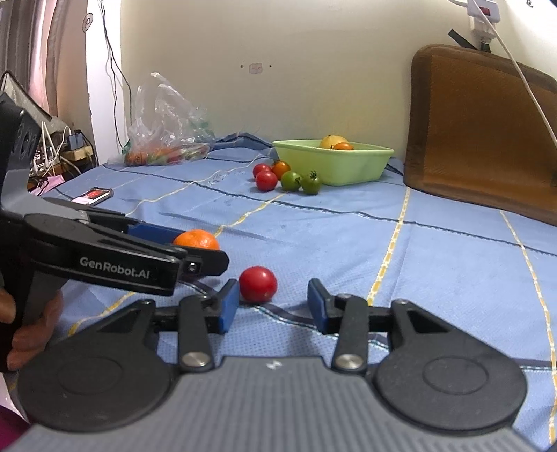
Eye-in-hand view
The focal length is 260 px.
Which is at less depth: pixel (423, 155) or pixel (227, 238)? pixel (227, 238)
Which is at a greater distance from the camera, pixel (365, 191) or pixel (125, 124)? pixel (125, 124)
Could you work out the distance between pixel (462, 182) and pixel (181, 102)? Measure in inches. 23.2 in
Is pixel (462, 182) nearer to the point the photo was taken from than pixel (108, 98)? yes
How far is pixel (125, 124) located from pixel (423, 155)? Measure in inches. 36.1 in
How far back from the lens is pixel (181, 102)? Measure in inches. 20.2 in
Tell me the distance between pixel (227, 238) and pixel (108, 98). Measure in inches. 32.5 in
